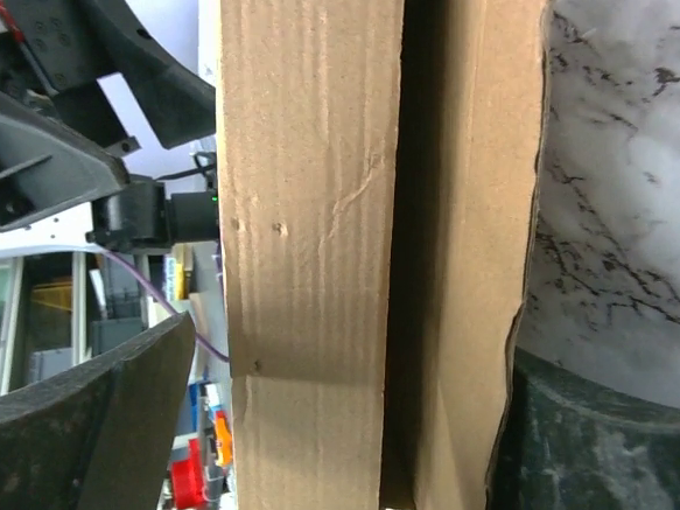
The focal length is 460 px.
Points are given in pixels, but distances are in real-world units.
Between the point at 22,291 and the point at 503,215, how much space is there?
3420 mm

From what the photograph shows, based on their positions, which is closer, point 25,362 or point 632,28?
point 632,28

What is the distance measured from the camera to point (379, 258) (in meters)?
0.091

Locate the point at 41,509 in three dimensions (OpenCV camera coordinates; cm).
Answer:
(-4.7, 4.0, 7.0)

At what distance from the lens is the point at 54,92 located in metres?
0.249

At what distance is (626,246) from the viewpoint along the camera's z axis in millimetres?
112

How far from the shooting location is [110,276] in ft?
9.285

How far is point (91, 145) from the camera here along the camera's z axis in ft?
0.622

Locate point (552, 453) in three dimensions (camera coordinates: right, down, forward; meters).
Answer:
(0.035, 0.033, 0.075)

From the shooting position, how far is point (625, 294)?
11.3cm

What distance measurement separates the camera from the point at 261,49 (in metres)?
0.082

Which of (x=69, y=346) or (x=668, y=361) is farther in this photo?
(x=69, y=346)

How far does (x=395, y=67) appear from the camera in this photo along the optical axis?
0.082m

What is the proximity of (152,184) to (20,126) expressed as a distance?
348 millimetres

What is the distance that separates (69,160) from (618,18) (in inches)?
7.90

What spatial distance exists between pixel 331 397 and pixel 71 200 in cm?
16.9

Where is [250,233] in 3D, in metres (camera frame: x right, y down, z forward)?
(-0.018, -0.004, 0.091)

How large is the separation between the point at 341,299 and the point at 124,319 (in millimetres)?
3041

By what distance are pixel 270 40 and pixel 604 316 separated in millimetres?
105

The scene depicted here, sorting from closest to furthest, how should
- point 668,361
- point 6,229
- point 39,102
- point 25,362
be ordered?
point 668,361
point 6,229
point 39,102
point 25,362

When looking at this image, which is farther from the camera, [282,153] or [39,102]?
[39,102]

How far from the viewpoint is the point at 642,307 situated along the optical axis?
0.110m

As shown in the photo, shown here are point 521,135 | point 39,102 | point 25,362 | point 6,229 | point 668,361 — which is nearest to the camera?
point 521,135
